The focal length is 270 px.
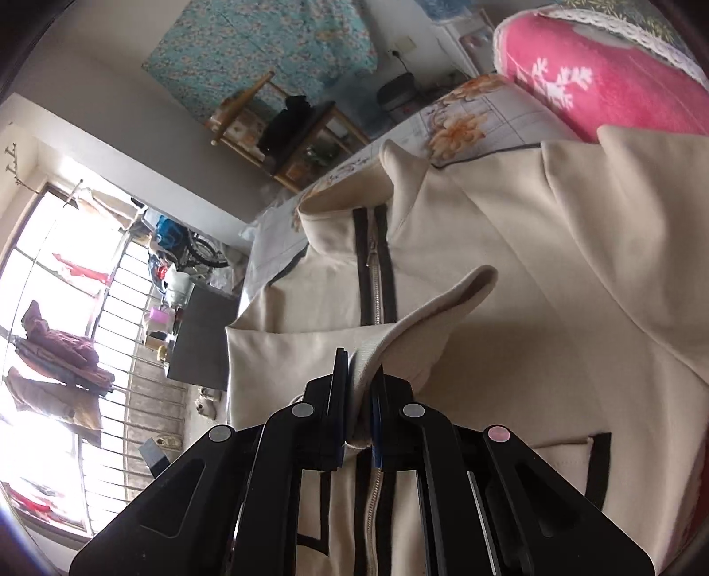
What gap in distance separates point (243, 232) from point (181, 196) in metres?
0.455

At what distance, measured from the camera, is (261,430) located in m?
0.074

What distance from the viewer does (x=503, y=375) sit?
0.534 ft

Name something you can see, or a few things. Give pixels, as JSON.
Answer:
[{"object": "pink pillow", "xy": [589, 79]}]

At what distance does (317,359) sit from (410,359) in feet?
0.571

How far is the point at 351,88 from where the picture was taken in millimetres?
1240

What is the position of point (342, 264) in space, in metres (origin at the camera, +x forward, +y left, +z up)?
(0.321, 0.023, 0.031)

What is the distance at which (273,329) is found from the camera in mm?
369

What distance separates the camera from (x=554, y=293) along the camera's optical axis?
15.3 cm

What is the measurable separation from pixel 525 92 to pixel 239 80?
1645mm

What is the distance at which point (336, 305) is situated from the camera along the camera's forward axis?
305 mm

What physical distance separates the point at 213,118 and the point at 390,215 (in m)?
1.542

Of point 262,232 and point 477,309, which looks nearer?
point 477,309

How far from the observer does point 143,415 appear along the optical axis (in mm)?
1638

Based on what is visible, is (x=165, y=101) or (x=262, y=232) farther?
(x=165, y=101)

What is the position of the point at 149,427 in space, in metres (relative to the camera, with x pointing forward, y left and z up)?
(1.635, 1.884, -1.211)

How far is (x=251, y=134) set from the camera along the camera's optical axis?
129.0 centimetres

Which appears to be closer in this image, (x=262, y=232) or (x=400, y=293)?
(x=400, y=293)
